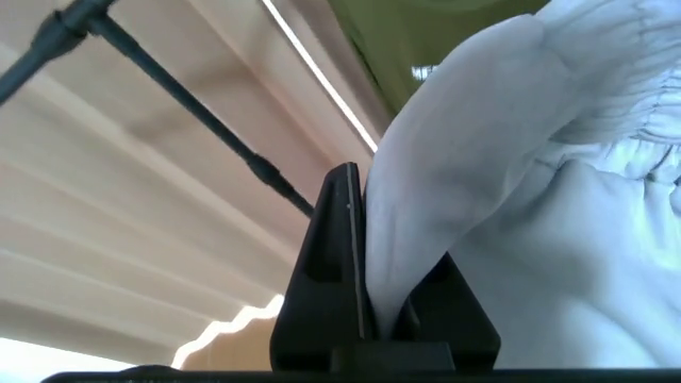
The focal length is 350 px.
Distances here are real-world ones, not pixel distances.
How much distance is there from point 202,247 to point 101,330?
66.1cm

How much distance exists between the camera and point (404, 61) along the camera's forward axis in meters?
0.518

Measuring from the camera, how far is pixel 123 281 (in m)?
1.091

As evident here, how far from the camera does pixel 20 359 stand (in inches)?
47.28

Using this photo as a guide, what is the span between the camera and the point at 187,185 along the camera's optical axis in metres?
0.855

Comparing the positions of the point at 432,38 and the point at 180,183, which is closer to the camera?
the point at 432,38

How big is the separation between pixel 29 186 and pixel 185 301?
2.154ft

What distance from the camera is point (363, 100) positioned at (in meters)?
0.767

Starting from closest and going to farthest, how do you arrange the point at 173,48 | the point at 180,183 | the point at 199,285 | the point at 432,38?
1. the point at 432,38
2. the point at 173,48
3. the point at 180,183
4. the point at 199,285

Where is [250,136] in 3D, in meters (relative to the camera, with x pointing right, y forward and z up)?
(-0.190, 0.771, 0.124)

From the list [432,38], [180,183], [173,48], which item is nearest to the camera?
[432,38]

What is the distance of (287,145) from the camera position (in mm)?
820

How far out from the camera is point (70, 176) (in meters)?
0.768

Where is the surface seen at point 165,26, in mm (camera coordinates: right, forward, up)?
(-287, 579, 281)

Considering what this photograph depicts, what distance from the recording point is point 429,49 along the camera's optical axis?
1.516 feet

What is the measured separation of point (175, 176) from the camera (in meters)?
0.824

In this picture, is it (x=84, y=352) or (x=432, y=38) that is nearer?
(x=432, y=38)

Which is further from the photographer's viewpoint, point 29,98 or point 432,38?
point 29,98

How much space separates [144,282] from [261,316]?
0.511m

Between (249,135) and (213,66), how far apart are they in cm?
17.0

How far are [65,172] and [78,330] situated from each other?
2.725 ft

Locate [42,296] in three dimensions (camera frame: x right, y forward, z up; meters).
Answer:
(-0.917, 1.071, -0.325)

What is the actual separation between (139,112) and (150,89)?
64mm
